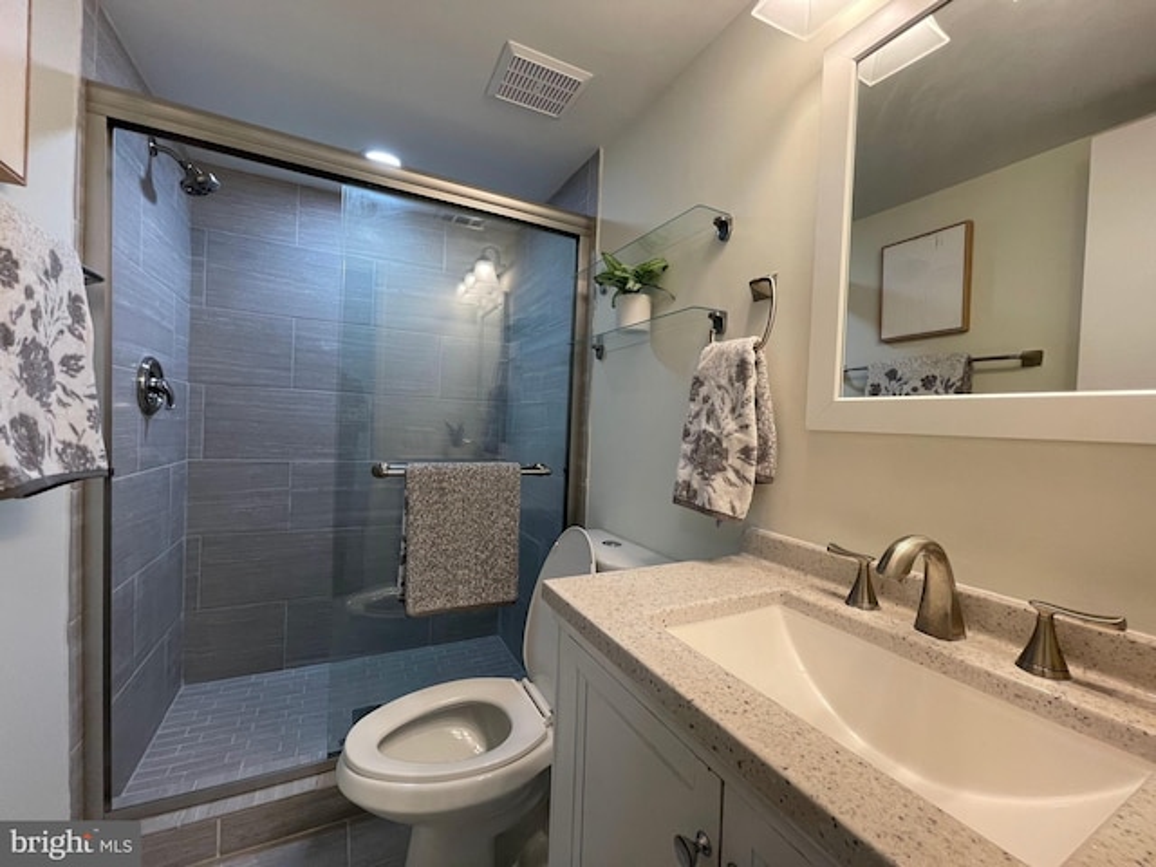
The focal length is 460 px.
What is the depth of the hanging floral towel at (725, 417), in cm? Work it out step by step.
Opposite edges: (749, 336), (720, 518)
Physical size ≈ 40.4 cm
Size in pixels = √((749 - 720)² + (518 - 336)²) = 184 px
Depth = focal length × physical size / size in pixels = 460 × 40.4 / 184 = 101.0 cm
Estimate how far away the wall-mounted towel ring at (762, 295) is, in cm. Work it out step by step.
Opposite edges: (763, 275), (763, 348)
Physical size ≈ 16.5 cm
Size in pixels = 348 - 275 = 73 px
Depth = focal length × physical size / size in pixels = 460 × 16.5 / 73 = 104.0 cm
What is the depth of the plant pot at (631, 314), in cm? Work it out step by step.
Opposite edges: (633, 292), (633, 330)
Physical size ≈ 11.5 cm
Size in pixels = 330 - 292 = 38 px
Depth = focal length × physical size / size in pixels = 460 × 11.5 / 38 = 139.2 cm
